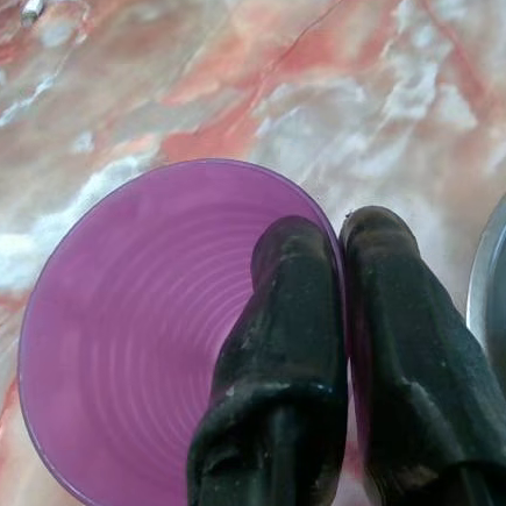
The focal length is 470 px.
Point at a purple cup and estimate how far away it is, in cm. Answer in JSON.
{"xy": [143, 333], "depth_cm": 12.4}
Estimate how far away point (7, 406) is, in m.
0.197
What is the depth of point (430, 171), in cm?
21.0
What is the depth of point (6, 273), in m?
0.245
